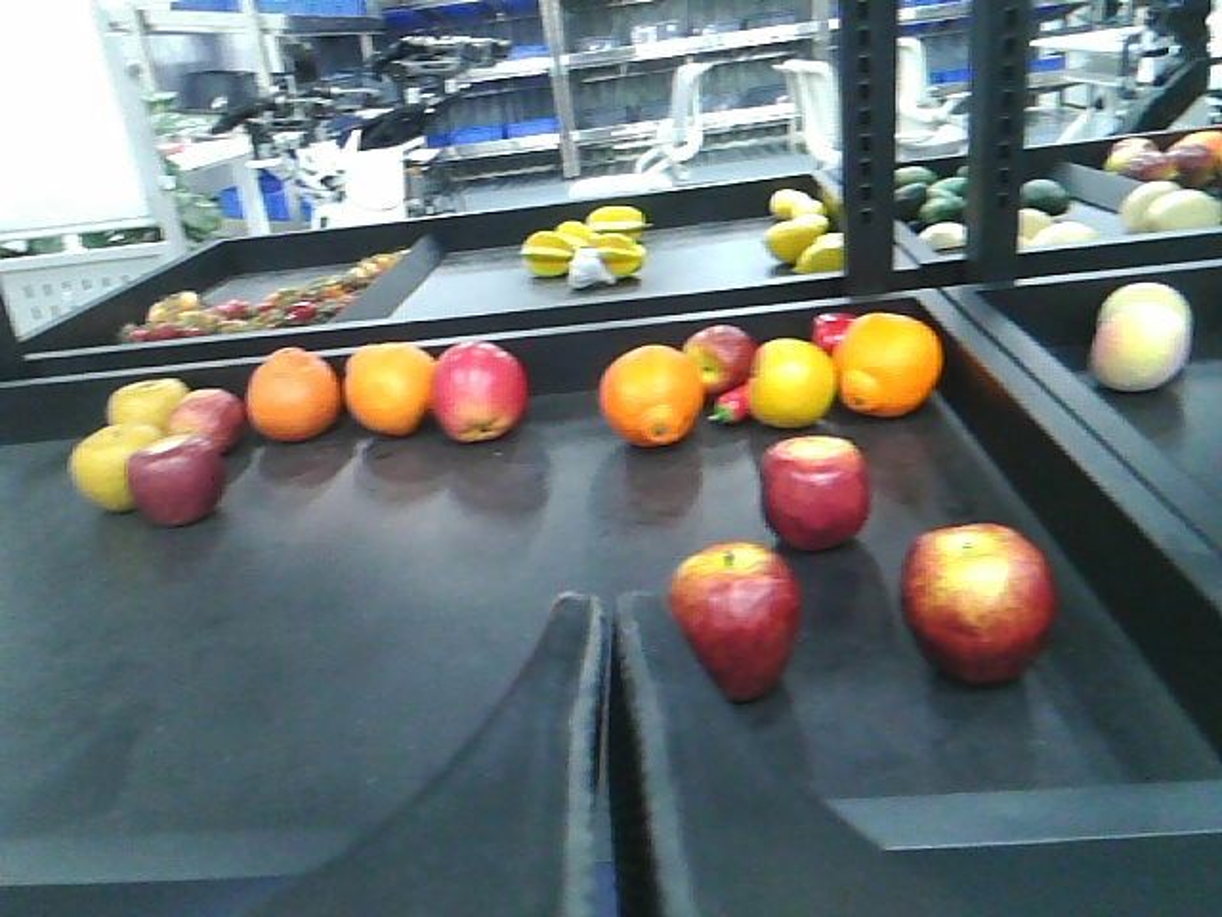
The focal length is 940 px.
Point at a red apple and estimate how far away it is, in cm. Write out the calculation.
Position in the image: (736, 597)
Edges: (706, 546), (780, 678)
Size in the image = √((780 - 706)² + (678 - 546)²) = 151 px
Real size ≈ 8.0 cm
Depth = focal length · real size / size in the image = 940 · 8.0 / 151 = 49.8 cm
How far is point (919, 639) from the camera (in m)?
0.51
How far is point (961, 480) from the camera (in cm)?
73.7
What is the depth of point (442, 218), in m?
1.78
